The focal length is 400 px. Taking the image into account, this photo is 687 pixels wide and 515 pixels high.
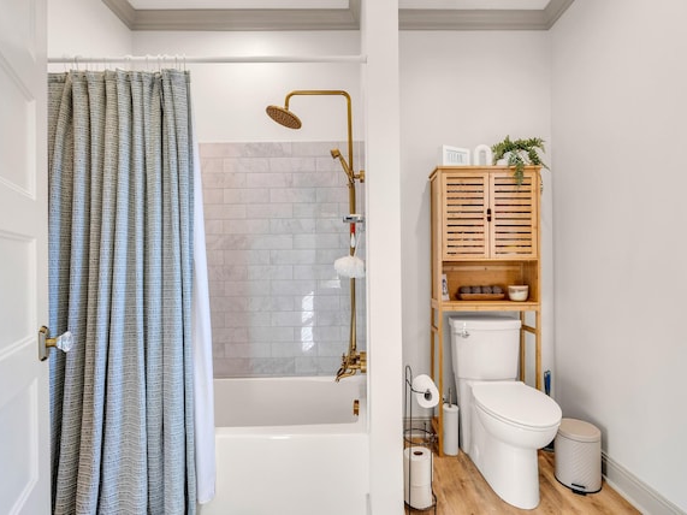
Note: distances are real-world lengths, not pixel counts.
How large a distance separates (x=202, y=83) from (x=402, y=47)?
4.35 feet

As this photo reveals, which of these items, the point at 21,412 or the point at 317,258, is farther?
the point at 317,258

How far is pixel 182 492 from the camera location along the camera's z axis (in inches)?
59.3

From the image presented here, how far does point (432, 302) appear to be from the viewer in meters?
2.56

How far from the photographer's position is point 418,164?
2627 millimetres

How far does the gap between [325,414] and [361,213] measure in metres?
1.27

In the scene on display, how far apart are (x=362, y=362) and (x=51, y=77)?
5.66ft

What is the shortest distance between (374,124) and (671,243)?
1340mm

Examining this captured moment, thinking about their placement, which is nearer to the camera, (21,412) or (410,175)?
(21,412)

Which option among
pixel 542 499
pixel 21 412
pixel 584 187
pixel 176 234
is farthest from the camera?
pixel 584 187

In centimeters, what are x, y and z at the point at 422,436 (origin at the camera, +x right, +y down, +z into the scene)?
(51, 115, 259)

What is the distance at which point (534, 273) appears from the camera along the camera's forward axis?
239cm

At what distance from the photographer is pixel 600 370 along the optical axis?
6.99 feet

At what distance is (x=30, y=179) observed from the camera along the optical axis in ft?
3.06

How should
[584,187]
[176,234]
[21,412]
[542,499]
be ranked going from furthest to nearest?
1. [584,187]
2. [542,499]
3. [176,234]
4. [21,412]

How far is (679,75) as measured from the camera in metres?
1.64

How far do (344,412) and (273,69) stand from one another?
2.23 metres

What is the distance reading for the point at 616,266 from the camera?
79.2 inches

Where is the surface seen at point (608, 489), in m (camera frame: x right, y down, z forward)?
(1.32, 1.15, 1.98)

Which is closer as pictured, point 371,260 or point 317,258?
point 371,260

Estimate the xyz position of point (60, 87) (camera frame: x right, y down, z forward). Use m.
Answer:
(-1.07, -0.64, 1.55)

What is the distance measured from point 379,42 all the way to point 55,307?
1.60m

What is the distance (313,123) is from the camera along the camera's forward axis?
8.67 ft
